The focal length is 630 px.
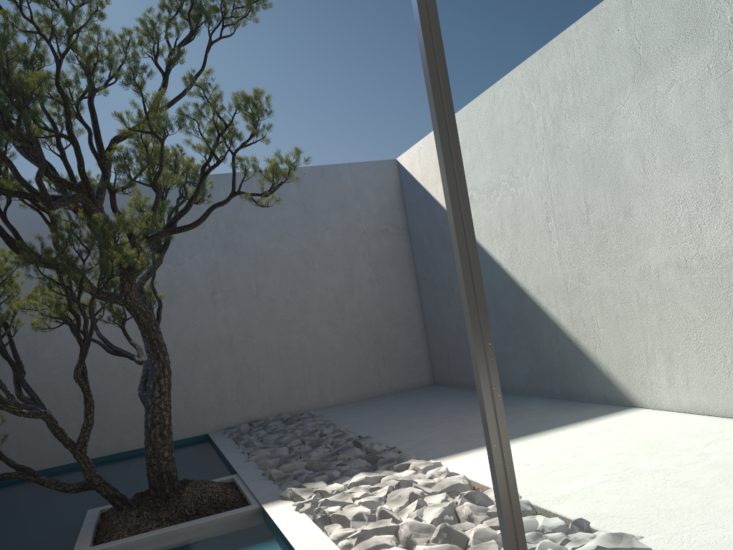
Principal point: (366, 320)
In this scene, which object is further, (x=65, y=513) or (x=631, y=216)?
(x=65, y=513)

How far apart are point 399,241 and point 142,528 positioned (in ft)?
15.9

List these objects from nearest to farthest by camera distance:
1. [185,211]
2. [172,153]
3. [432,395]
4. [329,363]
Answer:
[185,211] → [172,153] → [432,395] → [329,363]

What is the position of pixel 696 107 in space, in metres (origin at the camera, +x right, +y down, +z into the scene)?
(0.77, -0.50, 1.48)

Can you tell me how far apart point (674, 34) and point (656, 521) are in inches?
43.6

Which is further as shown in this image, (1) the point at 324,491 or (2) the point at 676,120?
(1) the point at 324,491

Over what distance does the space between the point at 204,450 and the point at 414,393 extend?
7.89ft

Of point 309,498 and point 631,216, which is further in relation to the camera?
point 309,498

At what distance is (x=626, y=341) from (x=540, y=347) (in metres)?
0.22

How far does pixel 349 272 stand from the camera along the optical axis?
7.36 metres

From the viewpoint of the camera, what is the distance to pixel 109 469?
5881 millimetres

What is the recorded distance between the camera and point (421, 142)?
22.7 ft

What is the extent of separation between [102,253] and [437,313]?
4.69m

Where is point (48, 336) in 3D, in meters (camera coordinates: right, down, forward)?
(-3.16, 0.15, 6.29)

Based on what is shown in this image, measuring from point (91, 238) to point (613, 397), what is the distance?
268 cm

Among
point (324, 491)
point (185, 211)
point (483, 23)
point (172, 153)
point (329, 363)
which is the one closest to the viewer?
point (483, 23)

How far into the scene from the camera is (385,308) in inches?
295

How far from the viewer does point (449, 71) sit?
1267 millimetres

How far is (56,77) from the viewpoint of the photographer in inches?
119

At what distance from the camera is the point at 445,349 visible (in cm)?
721

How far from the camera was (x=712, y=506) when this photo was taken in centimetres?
144

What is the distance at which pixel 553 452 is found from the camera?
1.31 meters

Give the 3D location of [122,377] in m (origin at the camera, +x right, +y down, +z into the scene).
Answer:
(-2.50, 0.58, 6.50)
